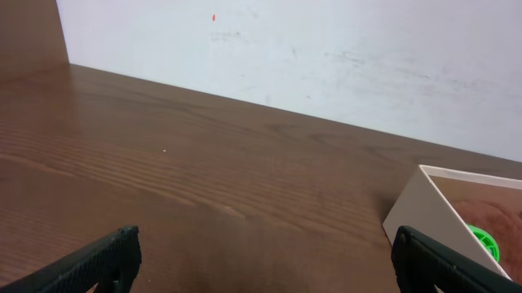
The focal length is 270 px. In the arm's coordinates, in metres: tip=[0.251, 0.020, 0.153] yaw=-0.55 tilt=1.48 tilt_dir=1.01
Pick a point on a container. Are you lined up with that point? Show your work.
Container: at (424, 215)
Going straight down, the gripper lands: below the picture
Gap right in the picture ≈ 0.189 m
Gap up in the picture ≈ 0.134 m
Picture right, in the arm's axes = (cos(yaw), sin(yaw)) = (cos(-0.55), sin(-0.55)) = (0.853, -0.523)
Picture up, in the arm's axes = (-sin(yaw), cos(yaw)) = (0.523, 0.853)
Move = gap right * picture right + gap up * picture up = 0.189 * (0.853, -0.523) + 0.134 * (0.523, 0.853) = (0.231, 0.015) m
Target = tip + move = (0.251, 0.020) + (0.231, 0.015) = (0.482, 0.035) m
Length of the move = sqrt(0.231^2 + 0.015^2) = 0.231 m
Lined up (within 0.02 m)? 0.231 >= 0.02, so no
